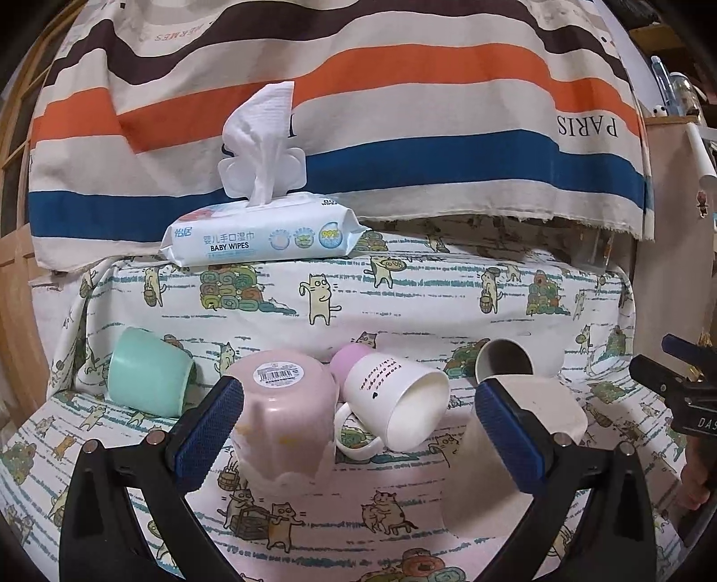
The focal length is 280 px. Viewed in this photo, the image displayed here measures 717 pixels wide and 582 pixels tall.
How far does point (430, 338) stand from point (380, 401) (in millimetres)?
127

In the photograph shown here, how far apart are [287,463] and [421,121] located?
379 mm

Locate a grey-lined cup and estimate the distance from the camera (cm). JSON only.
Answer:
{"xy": [503, 358], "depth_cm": 31.4}

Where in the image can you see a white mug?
(397, 405)

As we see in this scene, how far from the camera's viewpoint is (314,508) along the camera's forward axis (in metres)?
0.155

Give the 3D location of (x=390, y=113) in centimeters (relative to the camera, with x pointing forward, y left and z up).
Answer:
(28.4, -4.3, 23.1)

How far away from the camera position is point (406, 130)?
0.293m

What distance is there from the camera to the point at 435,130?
0.291 m

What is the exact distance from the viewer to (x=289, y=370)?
181mm

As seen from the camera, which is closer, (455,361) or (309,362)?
(309,362)

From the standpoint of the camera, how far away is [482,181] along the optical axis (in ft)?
0.982

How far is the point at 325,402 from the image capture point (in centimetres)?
16.5

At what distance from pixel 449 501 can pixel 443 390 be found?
0.109 metres

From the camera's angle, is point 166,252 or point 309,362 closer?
point 309,362

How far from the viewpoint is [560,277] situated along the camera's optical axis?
1.050 ft

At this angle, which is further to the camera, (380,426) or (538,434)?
(380,426)

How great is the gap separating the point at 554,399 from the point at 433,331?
0.602 ft

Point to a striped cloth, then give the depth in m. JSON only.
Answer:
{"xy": [358, 112], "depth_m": 0.286}

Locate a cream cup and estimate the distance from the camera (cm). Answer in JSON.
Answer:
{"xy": [476, 477], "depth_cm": 12.0}

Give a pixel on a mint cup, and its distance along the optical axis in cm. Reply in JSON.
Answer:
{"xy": [149, 376], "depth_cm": 21.8}

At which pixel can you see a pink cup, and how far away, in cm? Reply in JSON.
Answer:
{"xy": [287, 416], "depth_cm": 14.8}

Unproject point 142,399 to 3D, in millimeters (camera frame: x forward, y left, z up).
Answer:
(212, 227, -107)

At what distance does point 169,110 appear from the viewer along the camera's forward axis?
0.220 m
